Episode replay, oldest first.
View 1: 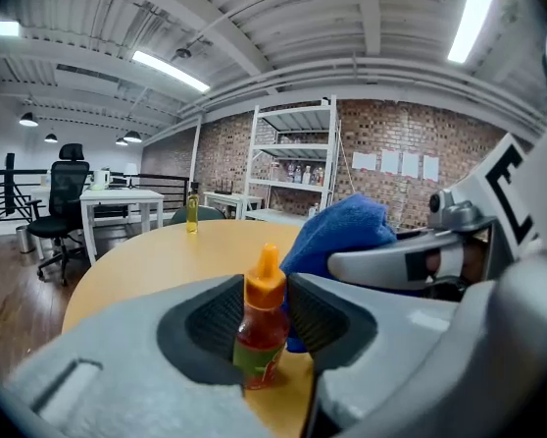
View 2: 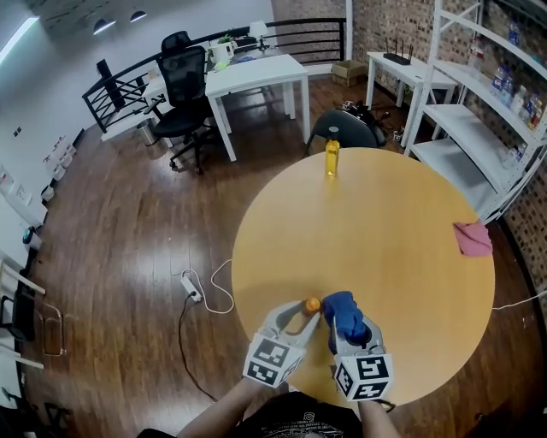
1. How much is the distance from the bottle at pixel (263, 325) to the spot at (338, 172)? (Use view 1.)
Looks like 2.09 metres.
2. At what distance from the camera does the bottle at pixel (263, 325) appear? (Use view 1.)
About 0.11 metres.
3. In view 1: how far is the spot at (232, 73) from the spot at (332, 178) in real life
Around 2.55 metres.
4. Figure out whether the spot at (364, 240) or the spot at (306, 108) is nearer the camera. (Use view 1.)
The spot at (364, 240), it seems.
